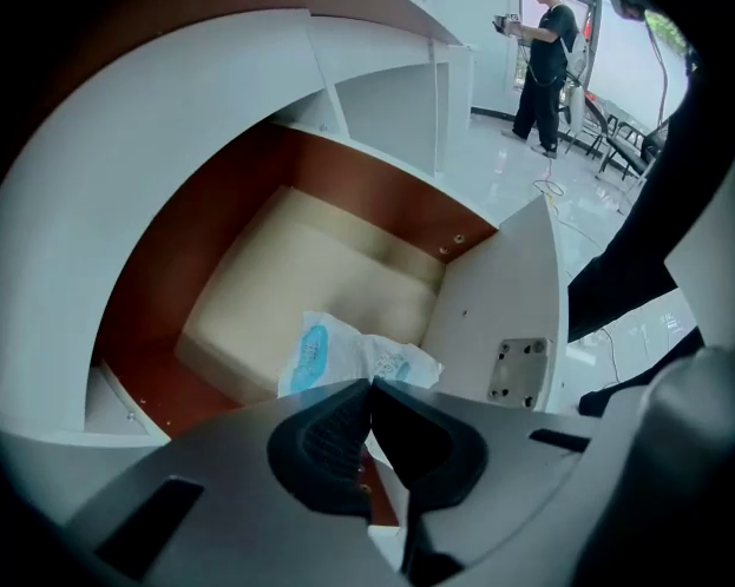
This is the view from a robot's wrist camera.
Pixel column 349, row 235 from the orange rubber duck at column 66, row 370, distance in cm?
I don't see an orange rubber duck.
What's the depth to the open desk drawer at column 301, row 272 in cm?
21.9cm
